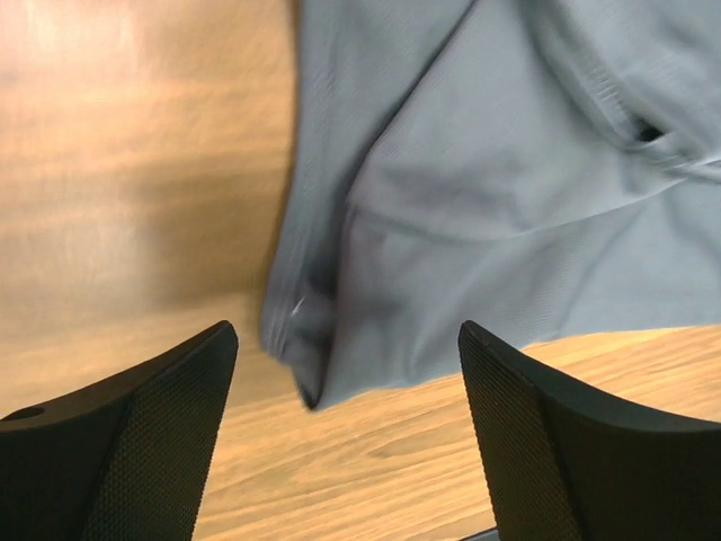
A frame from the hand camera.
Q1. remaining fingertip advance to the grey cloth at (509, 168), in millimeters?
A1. around 69 mm

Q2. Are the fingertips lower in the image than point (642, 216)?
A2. yes

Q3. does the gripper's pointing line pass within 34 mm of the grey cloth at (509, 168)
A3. no

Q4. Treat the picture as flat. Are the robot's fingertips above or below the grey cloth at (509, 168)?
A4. below

